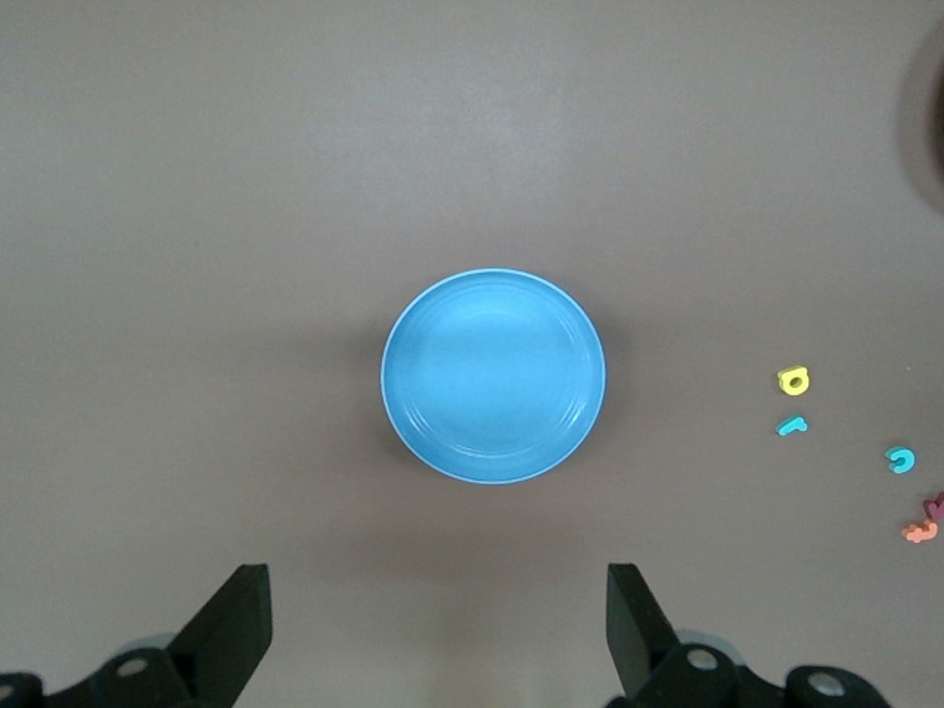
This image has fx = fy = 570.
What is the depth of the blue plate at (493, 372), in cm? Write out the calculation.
Real size ≈ 19.8 cm
Edges: (381, 376), (604, 376)
Size in pixels = 604 - 381 = 223 px
Distance from the camera = focal length · real size / size in pixels = 570 · 19.8 / 223 = 50.6 cm
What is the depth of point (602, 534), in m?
0.57
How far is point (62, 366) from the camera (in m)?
0.52
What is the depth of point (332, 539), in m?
0.57
